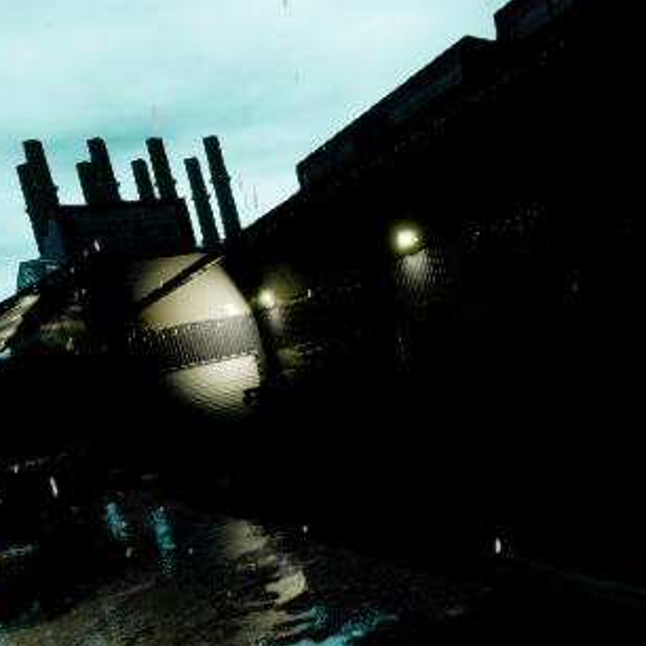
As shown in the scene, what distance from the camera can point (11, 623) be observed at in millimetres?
11528

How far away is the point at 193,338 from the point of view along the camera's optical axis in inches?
1045

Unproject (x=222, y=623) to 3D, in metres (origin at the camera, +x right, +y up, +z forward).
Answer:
(-1.37, -4.13, 8.97)

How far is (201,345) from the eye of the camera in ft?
87.5

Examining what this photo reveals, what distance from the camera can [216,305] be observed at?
27.2 metres

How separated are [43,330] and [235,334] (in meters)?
12.1

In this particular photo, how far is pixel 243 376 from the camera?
90.0 feet

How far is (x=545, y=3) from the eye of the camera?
17.2 m

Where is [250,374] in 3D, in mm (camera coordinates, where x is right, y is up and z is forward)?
(-2807, -2228, 27561)

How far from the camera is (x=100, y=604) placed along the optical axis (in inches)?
446

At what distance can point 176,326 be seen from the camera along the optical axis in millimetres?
26344

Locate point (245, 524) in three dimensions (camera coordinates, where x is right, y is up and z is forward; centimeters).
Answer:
(-166, -445, 1459)

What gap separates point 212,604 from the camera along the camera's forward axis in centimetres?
986
